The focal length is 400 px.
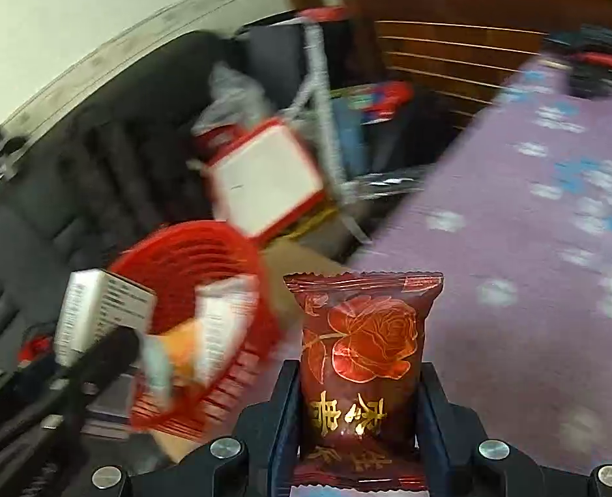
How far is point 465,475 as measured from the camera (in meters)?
0.063

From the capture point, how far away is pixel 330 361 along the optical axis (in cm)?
10.0

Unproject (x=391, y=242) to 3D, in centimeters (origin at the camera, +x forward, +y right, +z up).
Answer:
(32.5, 7.0, 0.5)

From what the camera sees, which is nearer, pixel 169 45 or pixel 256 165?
pixel 256 165

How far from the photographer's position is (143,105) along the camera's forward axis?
3.454ft

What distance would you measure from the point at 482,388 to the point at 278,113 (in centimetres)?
101.6

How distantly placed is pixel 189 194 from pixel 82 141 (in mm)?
282

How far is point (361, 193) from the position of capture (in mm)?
838

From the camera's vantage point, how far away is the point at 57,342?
168mm

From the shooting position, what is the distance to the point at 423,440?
0.086 metres

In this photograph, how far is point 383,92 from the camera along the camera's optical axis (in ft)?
3.287

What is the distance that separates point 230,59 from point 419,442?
1.222 m

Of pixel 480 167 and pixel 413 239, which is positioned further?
pixel 480 167

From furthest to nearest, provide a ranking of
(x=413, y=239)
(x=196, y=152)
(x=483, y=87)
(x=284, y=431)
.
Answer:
(x=196, y=152), (x=483, y=87), (x=413, y=239), (x=284, y=431)

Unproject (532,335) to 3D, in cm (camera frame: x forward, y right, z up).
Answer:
(22.3, 14.4, -5.6)

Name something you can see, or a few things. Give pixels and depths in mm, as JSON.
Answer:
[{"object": "dark red snack packet", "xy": [363, 361], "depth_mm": 97}]

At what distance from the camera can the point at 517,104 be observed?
0.405 metres

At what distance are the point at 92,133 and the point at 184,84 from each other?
1.315ft
